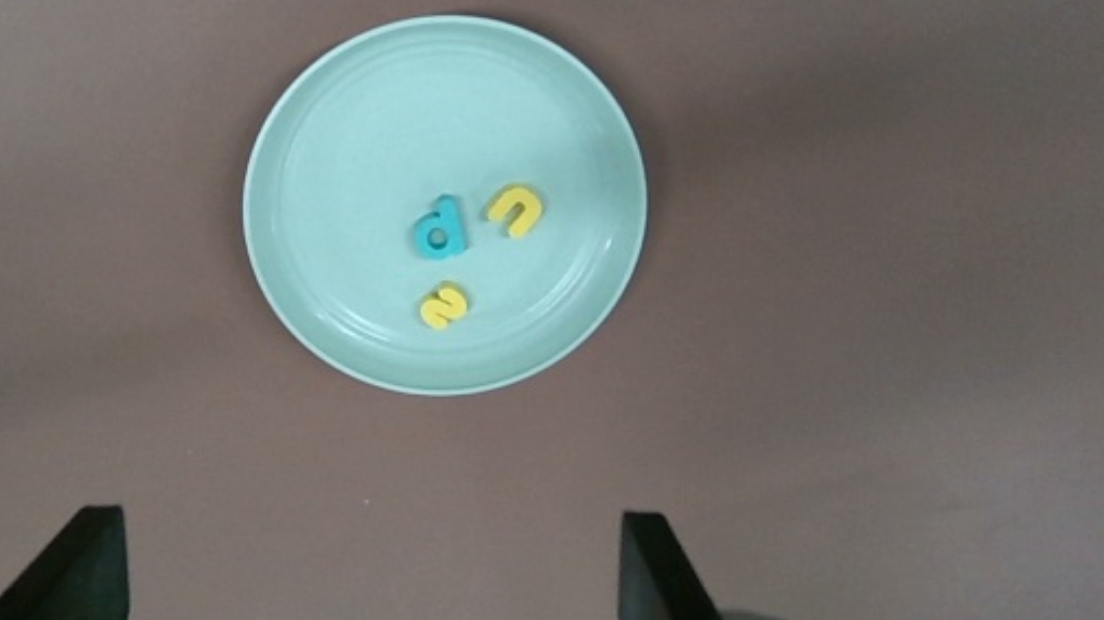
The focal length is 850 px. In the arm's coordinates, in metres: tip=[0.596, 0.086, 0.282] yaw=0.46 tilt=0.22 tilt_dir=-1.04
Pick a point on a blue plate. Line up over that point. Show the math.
Blue plate: at (423, 110)
Spot straight below the gripper: (399, 158)
Offset right in the image ~ 0.013 m
Offset up in the image ~ 0.024 m
Image right, in the arm's axes = (cos(yaw), sin(yaw)) = (cos(0.46), sin(0.46)) = (0.896, 0.444)
Image up, in the arm's axes = (-sin(yaw), cos(yaw)) = (-0.444, 0.896)
Move = offset right * image right + offset up * image up = 0.013 * (0.896, 0.444) + 0.024 * (-0.444, 0.896) = (0.001, 0.027) m
Goal = tip + move = (0.596, 0.086) + (0.001, 0.027) = (0.597, 0.113) m
Length of the move = sqrt(0.001**2 + 0.027**2) = 0.027 m
Lined up to begin with (within 0.02 m)? 0.027 >= 0.02, so no
